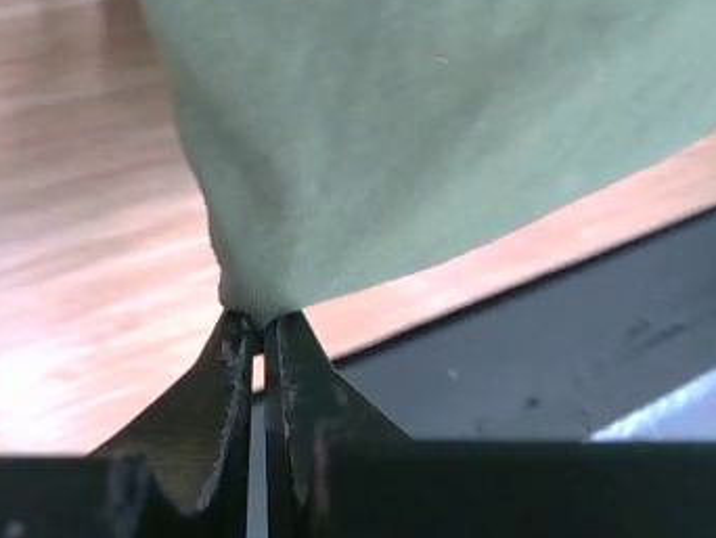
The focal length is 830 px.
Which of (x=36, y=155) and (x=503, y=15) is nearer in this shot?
(x=36, y=155)

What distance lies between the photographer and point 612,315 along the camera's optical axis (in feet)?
1.049

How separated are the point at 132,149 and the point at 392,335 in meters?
0.115

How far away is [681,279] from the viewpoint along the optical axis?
1.100 feet

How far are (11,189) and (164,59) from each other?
39 mm

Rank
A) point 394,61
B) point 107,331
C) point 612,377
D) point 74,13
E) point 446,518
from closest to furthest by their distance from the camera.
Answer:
point 446,518 < point 74,13 < point 394,61 < point 107,331 < point 612,377

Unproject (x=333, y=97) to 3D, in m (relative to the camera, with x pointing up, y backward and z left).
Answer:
(0.033, -0.155, 0.005)

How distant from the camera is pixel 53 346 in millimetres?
177

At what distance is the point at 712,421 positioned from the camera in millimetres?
461

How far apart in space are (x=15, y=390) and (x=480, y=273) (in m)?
0.140

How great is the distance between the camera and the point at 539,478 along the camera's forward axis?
35 mm

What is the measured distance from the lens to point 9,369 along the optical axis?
0.174 m

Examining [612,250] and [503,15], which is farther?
[612,250]

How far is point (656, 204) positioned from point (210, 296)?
0.172 metres

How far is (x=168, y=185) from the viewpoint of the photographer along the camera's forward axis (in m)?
0.169

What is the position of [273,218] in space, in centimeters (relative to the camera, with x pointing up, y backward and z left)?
(0.9, -14.7, 1.5)

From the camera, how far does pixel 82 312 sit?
0.578 feet

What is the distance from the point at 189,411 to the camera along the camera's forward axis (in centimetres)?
9.0

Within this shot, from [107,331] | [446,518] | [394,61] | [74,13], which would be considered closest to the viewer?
[446,518]

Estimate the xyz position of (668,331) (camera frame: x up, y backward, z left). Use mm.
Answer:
(-25, -357, -128)

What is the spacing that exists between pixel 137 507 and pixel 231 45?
117 mm

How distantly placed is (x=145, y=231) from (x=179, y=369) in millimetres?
46

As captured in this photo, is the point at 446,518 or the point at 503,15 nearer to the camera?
the point at 446,518
